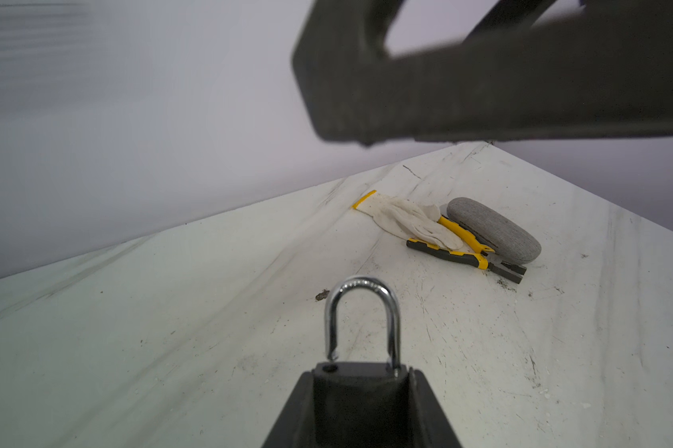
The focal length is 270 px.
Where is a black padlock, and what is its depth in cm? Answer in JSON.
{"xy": [362, 413], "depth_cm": 8.5}
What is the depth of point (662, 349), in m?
0.316
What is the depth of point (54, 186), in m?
0.411
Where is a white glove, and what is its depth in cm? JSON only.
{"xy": [405, 217], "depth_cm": 47.7}
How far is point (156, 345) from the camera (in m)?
0.327
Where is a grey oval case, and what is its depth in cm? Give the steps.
Position in the image: (494, 229)
Endpoints: (454, 198), (533, 260)
Apparent size = sqrt((533 - 454)^2 + (260 - 198)^2) = 100 px
Physical size ≈ 15.7 cm
Depth = focal length * physical size / apparent size = 270 * 15.7 / 100 = 42.4 cm
